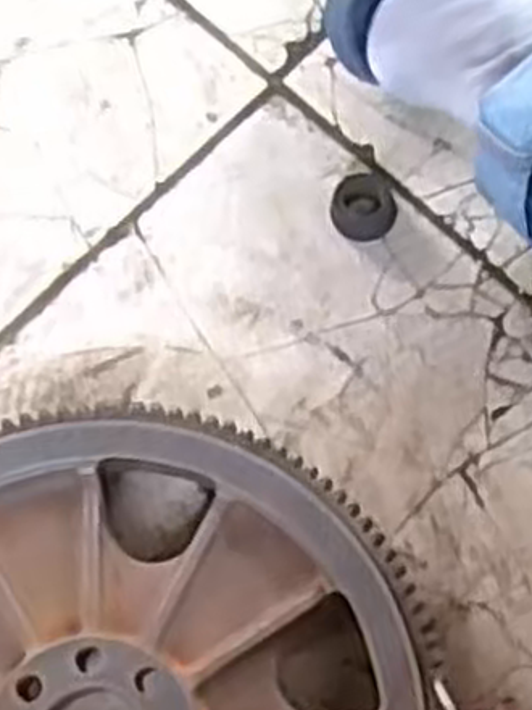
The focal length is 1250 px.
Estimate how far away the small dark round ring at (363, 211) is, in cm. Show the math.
Opposite edges: (363, 171), (363, 243)
Actual size ≈ 3.8 cm
Size in the image = 243 - 171 = 72 px
Distance = focal length · actual size / size in the image = 1250 · 3.8 / 72 = 66.0 cm
